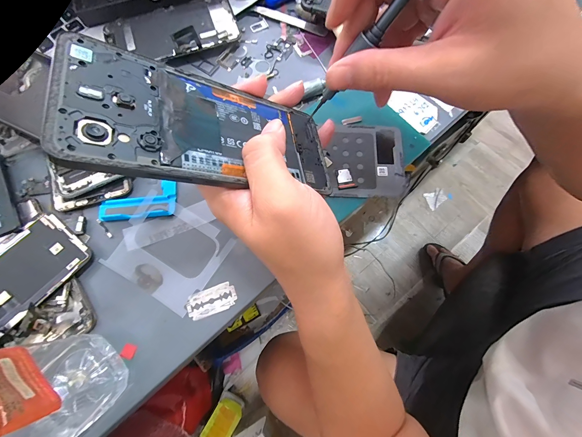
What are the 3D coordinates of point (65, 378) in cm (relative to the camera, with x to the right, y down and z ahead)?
(-17.2, 12.2, 20.3)

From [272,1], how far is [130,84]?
10.73 inches

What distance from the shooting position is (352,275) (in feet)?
3.103

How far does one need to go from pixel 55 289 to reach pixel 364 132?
0.304m

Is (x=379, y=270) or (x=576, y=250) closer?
(x=576, y=250)

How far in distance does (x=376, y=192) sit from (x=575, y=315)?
0.250 meters

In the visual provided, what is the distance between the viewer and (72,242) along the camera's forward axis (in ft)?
0.775

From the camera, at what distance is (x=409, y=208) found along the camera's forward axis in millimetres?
996

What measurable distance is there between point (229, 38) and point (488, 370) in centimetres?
47.2

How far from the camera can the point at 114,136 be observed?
0.413ft

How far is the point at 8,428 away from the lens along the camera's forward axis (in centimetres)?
12.2

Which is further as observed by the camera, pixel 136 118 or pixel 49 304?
pixel 49 304

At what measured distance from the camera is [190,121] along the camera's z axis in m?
0.152

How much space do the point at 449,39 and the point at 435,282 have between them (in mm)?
899

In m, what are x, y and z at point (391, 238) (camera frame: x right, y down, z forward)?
(0.365, 0.073, 0.973)

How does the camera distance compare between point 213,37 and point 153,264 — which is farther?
point 213,37

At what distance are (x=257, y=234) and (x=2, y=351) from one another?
5.96 inches

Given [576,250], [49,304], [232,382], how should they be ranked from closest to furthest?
[49,304], [576,250], [232,382]

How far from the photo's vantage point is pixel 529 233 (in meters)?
0.511

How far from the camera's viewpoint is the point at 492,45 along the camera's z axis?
0.442 feet

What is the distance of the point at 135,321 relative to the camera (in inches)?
8.86

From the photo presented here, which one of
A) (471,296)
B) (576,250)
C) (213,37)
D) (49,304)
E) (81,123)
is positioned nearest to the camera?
(81,123)

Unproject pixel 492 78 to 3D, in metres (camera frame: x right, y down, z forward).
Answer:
(0.108, -0.075, 0.143)
